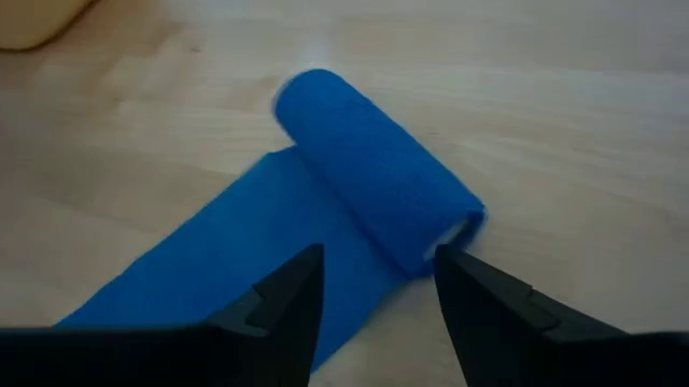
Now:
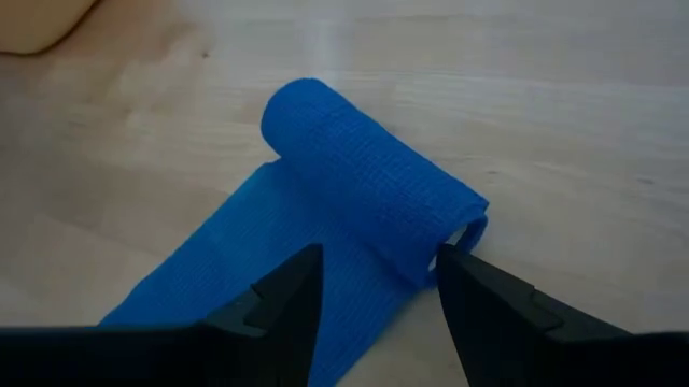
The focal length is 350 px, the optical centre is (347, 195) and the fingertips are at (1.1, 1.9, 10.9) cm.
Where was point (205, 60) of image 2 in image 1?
[195, 55]
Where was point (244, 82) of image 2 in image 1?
[235, 73]
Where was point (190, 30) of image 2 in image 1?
[181, 29]
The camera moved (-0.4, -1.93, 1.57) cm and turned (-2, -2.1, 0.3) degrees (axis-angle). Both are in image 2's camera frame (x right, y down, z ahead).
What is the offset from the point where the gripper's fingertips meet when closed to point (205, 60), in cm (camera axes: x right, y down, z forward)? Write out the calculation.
Same point in image 1: (195, 55)
Lens distortion: small, but the point shifts too little to triangulate reliably
Depth by eye ≈ 25.1 cm
Right of the camera ≈ -10.3 cm
Down from the camera ≈ -9.8 cm
From the fingertips = (right, down, depth) - fingertips = (-10.3, -9.8, 25.1) - (1.1, 1.9, 10.9) = (-11.4, -11.7, 14.2) cm
Between the fingers? no
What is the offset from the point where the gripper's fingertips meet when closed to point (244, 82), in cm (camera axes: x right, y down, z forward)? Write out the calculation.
Same point in image 1: (235, 73)
Lens distortion: small
With the camera's turn undone = (235, 73) rotated by (2, 2.1, -0.3) degrees = (247, 61)
Disparity in y = 61 - 82 = -21 px
Pixels from centre = 61 - 195 = -134 px
Depth = (focal length · move down - pixels from centre · move ahead) / disparity = (350 · (-1.93) - (-134) · 1.57) / (-21) = (-675.5 - (-210.38)) / (-21) = -465.12 / (-21) = 22.1 cm
Right of the camera = (x - centre x) · depth / focal length = (244 - 347) · 22.1 / 350 = -6.5 cm
Down from the camera = (y - centre y) · depth / focal length = (82 - 195) · 22.1 / 350 = -7.1 cm
From the fingertips = (right, down, depth) - fingertips = (-6.5, -7.1, 22.1) - (1.1, 1.9, 10.9) = (-7.6, -9.0, 11.2) cm
Between the fingers? no
